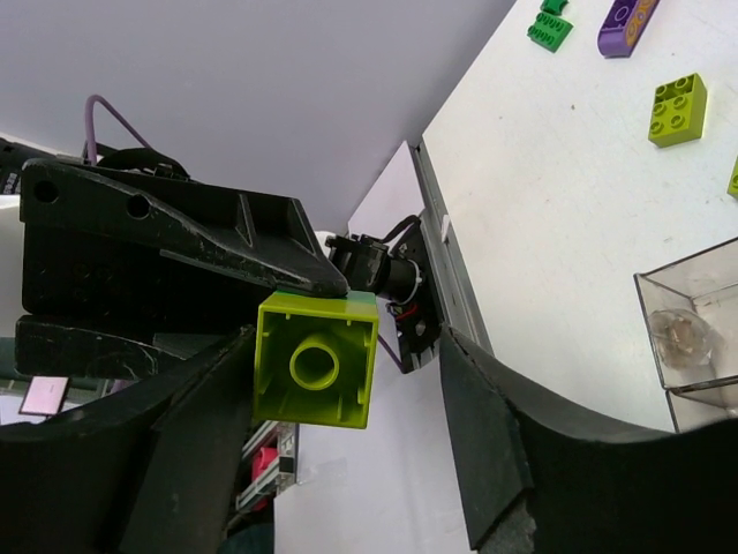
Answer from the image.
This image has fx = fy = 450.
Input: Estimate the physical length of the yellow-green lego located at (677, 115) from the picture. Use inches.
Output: It measures roughly 2.1 in.
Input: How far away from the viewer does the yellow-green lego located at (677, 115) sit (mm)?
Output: The depth is 352 mm.
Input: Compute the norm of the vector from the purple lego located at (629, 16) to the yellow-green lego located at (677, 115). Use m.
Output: 0.135 m
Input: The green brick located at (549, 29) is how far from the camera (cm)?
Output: Its depth is about 53.6 cm.
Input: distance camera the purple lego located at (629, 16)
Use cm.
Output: Looks like 41.9 cm.
